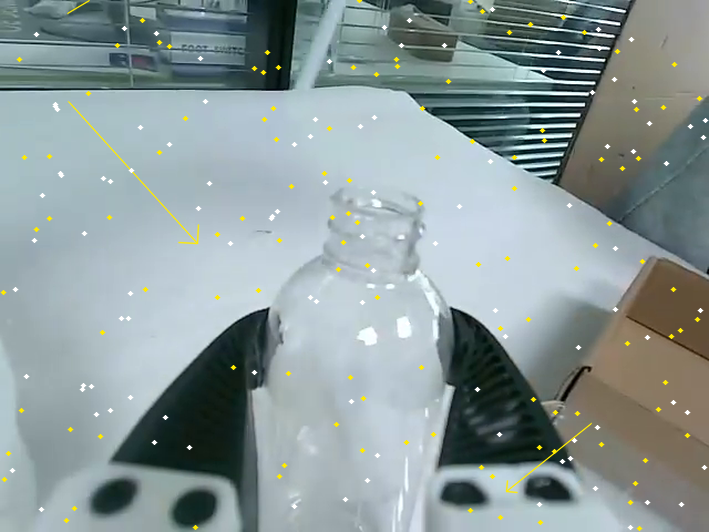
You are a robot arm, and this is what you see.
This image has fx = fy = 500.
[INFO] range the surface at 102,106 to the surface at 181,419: 50.0 cm
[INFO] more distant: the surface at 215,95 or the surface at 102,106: the surface at 215,95
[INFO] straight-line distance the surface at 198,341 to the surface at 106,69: 42.4 cm
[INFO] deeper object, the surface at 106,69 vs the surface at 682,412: the surface at 106,69
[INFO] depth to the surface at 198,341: 27.3 cm
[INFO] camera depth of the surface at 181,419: 9.1 cm
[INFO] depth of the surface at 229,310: 29.8 cm
